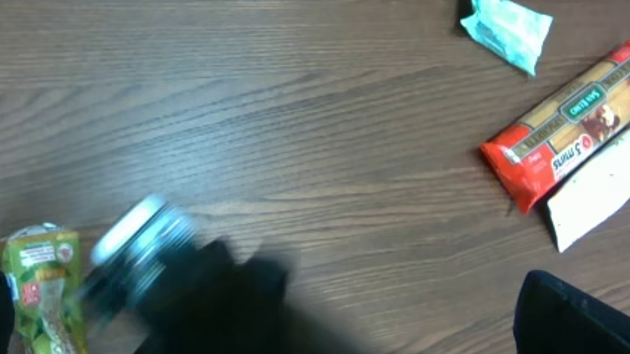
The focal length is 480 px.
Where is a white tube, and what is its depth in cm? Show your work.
Location: (602, 185)
Endpoints: (586, 162), (625, 201)
Apparent size = sqrt((625 - 586)**2 + (201 - 162)**2) = 55 px
Actual size ~ 6.4 cm
Distance = focal length * actual size / apparent size = 480 * 6.4 / 55 = 55.9 cm
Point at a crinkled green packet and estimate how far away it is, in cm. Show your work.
Location: (505, 25)
Endpoints: (490, 49), (515, 4)
Apparent size = sqrt((515 - 490)**2 + (49 - 4)**2) = 51 px
Actual size ~ 6.4 cm
Distance = focal length * actual size / apparent size = 480 * 6.4 / 51 = 60.2 cm
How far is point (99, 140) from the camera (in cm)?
43.0
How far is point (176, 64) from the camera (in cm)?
46.5
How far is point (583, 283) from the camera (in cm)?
56.0
